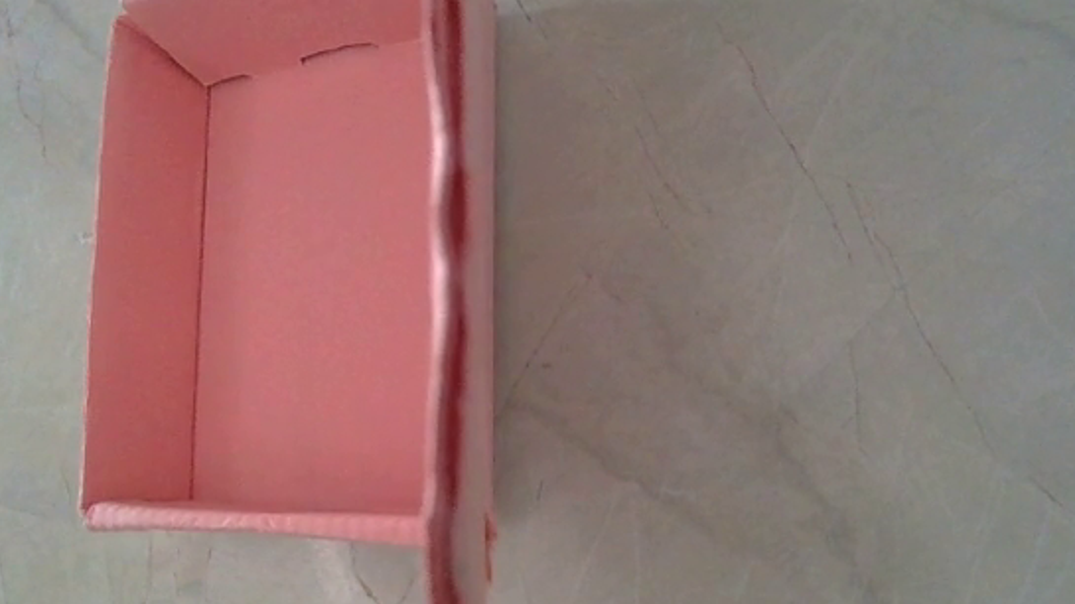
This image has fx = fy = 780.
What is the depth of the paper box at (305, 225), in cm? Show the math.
Physical size ≈ 9.5 cm
Opposite edges: (98, 216), (431, 231)
Apparent size = sqrt((431 - 98)^2 + (231 - 216)^2) = 333 px
Depth = focal length * physical size / apparent size = 780 * 9.5 / 333 = 22.3 cm
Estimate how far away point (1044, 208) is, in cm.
17.9
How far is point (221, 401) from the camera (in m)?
0.241
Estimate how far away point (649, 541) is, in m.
0.206
